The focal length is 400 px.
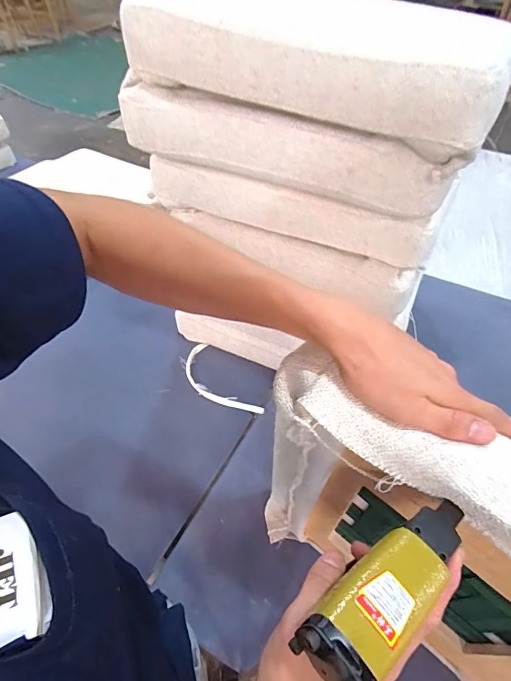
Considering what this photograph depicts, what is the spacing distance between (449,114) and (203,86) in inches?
12.07

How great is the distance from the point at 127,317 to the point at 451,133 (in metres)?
0.753

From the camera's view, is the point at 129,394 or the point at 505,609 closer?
the point at 505,609

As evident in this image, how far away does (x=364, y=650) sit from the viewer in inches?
7.28

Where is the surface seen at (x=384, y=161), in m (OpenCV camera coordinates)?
(0.148, -0.201, 0.478)

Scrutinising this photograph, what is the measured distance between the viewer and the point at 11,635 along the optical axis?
16.3 cm

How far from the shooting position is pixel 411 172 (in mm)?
476

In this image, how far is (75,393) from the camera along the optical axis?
785 mm

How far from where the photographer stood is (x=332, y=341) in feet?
0.916

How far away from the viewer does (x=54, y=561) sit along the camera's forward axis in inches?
7.37

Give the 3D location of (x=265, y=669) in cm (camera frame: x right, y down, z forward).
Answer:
(0.6, 20.7, 22.9)

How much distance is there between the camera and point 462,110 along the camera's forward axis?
40.2 centimetres

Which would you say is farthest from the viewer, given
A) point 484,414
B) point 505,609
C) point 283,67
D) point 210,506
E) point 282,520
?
point 210,506

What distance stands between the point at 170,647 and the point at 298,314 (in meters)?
0.410

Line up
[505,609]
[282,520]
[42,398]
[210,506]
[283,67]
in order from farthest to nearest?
[42,398] > [210,506] > [282,520] > [283,67] > [505,609]

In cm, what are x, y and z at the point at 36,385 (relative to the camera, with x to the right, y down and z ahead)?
(-42.7, 9.3, 77.5)

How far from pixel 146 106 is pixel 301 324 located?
1.478ft

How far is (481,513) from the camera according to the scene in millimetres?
257

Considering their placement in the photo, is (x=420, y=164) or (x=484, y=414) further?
(x=420, y=164)

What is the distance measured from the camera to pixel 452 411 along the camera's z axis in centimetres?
27.1

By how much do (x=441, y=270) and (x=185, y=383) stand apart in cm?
94.1

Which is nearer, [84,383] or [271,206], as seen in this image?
[271,206]

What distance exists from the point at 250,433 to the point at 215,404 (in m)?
0.097
